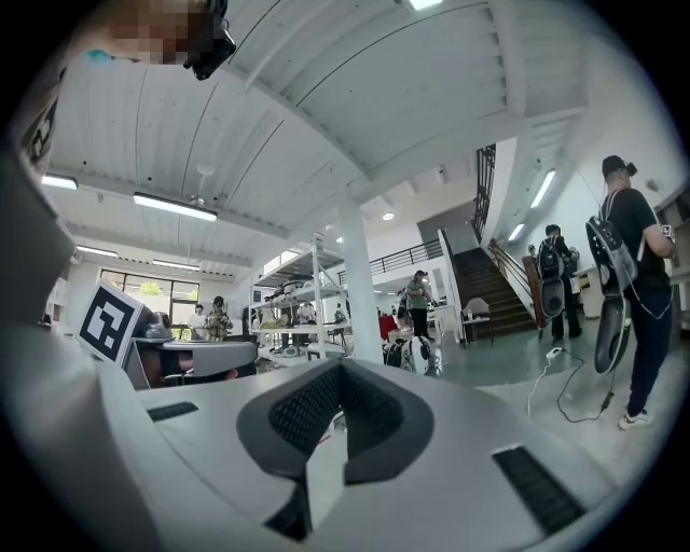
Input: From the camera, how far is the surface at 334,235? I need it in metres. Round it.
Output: 6.2
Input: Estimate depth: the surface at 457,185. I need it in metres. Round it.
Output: 5.3
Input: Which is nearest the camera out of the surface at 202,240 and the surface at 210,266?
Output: surface at 202,240
